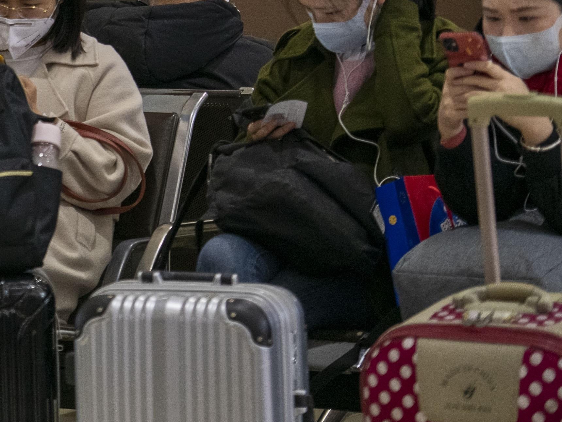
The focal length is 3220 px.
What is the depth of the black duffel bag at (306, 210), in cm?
656.2
